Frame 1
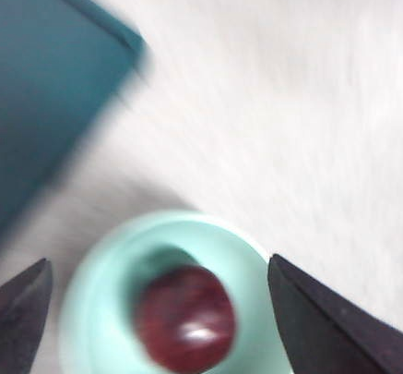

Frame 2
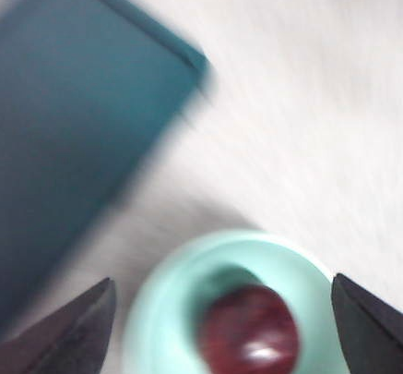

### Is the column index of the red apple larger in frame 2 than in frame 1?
Yes.

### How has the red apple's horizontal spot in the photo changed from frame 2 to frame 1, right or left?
Left.

